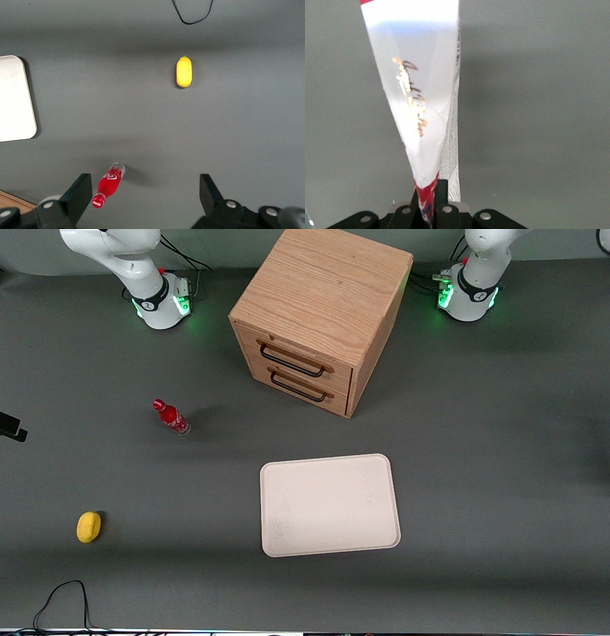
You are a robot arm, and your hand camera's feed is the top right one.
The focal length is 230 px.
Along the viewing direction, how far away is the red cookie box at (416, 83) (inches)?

3.9

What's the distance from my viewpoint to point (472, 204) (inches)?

18.8

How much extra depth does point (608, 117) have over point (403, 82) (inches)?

12.4

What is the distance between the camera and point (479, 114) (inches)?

15.8

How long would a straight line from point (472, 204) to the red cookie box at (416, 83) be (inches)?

16.9

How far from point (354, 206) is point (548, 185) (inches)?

15.5

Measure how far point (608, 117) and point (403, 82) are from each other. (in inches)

16.7

